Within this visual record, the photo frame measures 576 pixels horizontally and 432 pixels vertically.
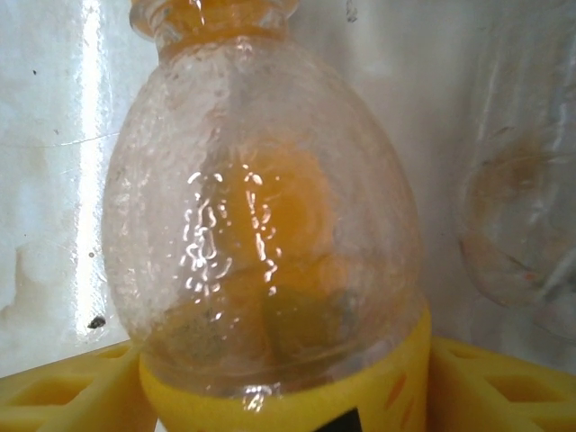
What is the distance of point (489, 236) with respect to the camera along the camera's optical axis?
0.114m

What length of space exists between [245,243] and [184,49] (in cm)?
4.6

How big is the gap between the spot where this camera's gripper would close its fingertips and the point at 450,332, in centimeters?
6.2

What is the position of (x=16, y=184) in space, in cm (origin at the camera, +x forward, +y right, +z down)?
(10.3, -8.0, -1.1)

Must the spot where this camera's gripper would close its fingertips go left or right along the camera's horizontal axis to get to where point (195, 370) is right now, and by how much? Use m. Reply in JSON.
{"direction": "left", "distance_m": 0.018}

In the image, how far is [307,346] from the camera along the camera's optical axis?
0.065 meters

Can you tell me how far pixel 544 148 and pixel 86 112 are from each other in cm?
13.8

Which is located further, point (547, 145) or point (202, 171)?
point (547, 145)

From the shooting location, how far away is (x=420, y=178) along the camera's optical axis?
0.358ft

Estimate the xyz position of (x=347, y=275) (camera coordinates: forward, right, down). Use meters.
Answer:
(0.069, 0.012, 0.011)

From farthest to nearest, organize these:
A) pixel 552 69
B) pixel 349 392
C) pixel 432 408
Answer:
pixel 552 69, pixel 432 408, pixel 349 392

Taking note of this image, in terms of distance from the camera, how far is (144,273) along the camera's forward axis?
0.249ft

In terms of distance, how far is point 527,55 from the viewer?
0.103 m

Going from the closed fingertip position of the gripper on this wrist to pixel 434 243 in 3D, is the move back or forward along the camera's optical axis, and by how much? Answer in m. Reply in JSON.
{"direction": "forward", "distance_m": 0.020}

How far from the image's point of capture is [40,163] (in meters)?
0.102

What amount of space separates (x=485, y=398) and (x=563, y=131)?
91 millimetres

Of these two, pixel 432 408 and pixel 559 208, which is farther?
pixel 559 208

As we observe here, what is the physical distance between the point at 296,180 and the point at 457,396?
54mm

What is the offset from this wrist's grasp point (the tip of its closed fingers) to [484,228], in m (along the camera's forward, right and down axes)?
(0.020, 0.063, -0.033)

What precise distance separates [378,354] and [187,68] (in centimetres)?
7.1

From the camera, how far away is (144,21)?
8.9cm

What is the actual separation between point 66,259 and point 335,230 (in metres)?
0.087

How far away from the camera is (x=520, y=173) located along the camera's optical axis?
11.0cm

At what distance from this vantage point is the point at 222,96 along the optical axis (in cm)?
7.4

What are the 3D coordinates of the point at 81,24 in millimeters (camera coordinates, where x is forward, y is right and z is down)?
(95, -56, -53)

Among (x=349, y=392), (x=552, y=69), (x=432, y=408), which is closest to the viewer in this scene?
(x=349, y=392)

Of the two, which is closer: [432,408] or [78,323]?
[432,408]
